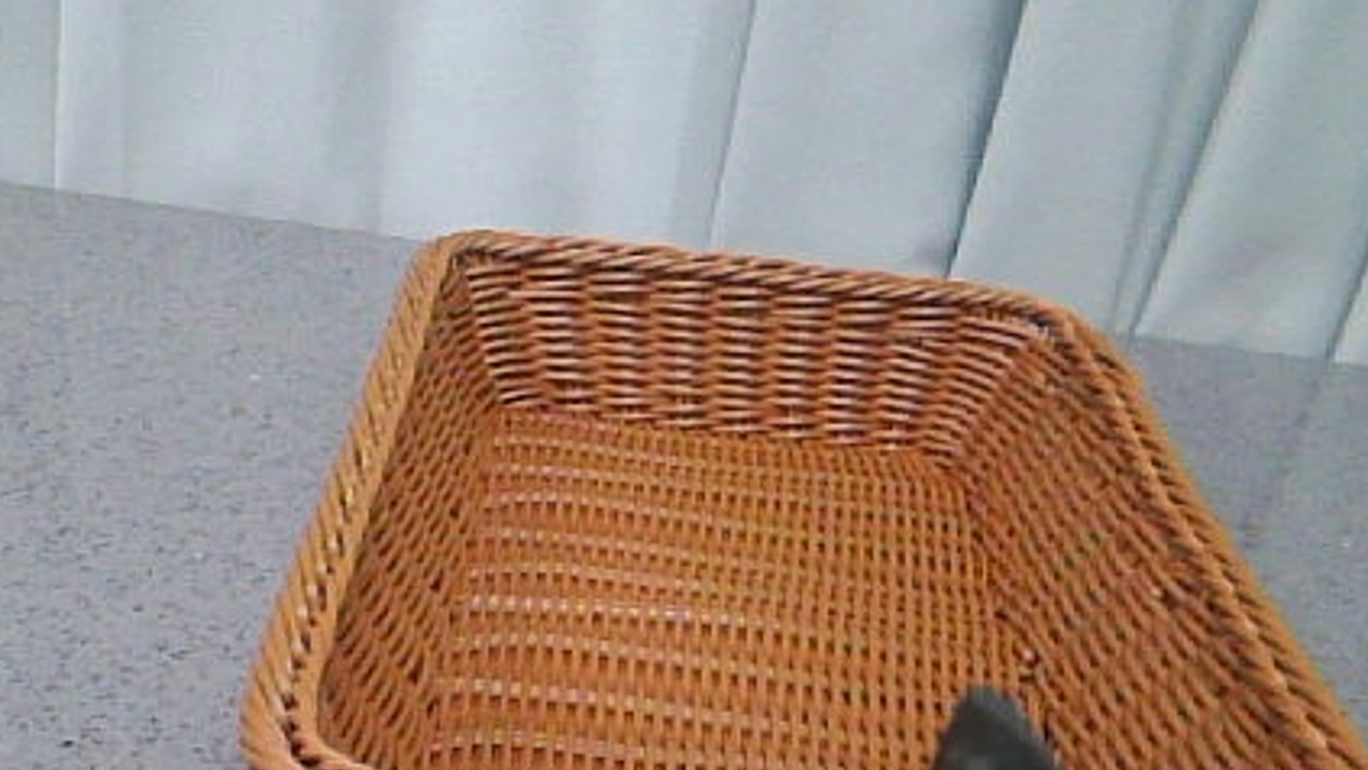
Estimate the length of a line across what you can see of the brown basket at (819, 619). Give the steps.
True span: about 24.5 cm
Opposite edges: (286, 584), (1331, 696)
Span in pixels = sqrt((1331 - 286)^2 + (696 - 584)^2) = 1051 px
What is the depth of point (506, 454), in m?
0.560
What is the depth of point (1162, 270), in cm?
75.1
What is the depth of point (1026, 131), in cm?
71.3
